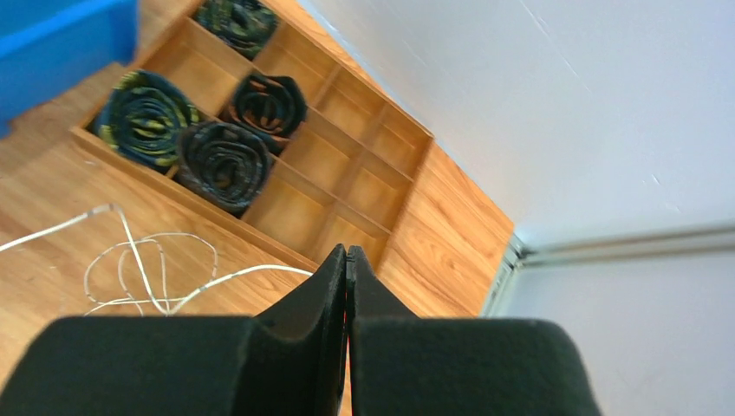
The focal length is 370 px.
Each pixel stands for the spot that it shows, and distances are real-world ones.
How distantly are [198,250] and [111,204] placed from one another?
0.096m

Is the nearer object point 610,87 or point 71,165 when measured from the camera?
point 71,165

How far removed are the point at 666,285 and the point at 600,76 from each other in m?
0.290

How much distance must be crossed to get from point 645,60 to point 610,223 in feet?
0.863

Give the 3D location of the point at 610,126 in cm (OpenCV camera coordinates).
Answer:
(29.9, -9.7, 44.9)

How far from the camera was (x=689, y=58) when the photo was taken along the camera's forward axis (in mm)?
361

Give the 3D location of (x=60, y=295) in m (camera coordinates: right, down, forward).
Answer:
(-0.282, 0.083, 0.342)

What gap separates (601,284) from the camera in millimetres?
558

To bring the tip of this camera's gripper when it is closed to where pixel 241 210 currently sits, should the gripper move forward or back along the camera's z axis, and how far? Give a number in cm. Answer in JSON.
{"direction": "forward", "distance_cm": 24.1}

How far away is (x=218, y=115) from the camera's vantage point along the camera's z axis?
405 mm

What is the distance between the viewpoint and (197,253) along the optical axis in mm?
407

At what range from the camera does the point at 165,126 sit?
0.382 meters

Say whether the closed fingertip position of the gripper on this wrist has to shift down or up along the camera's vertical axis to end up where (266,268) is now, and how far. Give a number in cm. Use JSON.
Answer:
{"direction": "down", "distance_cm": 5.4}

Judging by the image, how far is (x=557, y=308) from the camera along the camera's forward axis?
0.588m

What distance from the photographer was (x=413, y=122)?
54.1 cm

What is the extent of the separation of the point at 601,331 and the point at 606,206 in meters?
0.176

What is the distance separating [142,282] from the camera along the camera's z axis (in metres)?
0.376

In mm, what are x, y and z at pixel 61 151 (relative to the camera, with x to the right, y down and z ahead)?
(-300, -54, 365)

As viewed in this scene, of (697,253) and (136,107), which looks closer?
(136,107)

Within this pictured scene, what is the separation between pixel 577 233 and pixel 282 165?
488 millimetres

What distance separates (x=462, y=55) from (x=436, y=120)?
0.123m

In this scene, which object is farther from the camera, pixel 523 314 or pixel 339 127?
pixel 523 314

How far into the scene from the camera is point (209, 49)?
437 millimetres

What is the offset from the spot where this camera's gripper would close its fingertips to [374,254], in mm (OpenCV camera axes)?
(20, 45, 345)

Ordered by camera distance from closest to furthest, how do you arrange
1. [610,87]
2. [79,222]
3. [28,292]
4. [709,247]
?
[28,292]
[79,222]
[610,87]
[709,247]

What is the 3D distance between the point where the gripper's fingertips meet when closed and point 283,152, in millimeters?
303

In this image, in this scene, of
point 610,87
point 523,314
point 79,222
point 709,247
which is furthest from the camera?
point 523,314
